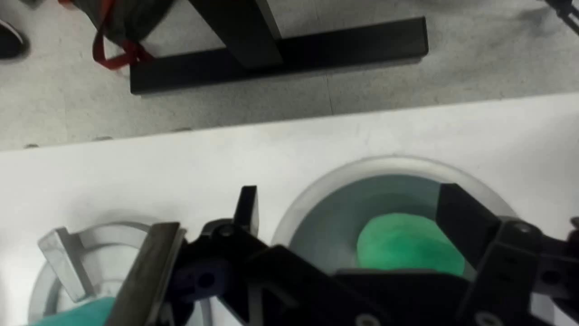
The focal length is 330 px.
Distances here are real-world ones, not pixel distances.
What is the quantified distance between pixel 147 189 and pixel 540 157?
0.278 m

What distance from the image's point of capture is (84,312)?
0.205m

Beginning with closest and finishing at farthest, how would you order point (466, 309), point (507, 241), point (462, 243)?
point (466, 309) < point (507, 241) < point (462, 243)

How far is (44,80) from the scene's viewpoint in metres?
0.830

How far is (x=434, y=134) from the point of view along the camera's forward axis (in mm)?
228

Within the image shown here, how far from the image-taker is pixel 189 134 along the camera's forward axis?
26.0 cm

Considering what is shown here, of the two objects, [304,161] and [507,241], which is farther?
[304,161]

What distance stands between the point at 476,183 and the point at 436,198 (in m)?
0.026

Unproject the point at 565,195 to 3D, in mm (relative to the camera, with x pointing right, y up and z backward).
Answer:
(173, -20, -209)

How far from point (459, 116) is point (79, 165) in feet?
0.966

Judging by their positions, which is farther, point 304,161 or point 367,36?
point 367,36

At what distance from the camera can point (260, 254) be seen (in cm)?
9.5

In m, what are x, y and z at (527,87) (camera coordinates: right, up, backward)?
(0.461, 0.149, -0.647)

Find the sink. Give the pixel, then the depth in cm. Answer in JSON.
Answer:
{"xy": [311, 199], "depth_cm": 23.0}

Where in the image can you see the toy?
(403, 240)

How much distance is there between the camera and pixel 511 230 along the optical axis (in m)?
0.117

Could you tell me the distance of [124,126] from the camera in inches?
30.73

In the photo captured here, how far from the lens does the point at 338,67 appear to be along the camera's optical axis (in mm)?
657

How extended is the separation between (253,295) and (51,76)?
97.1cm
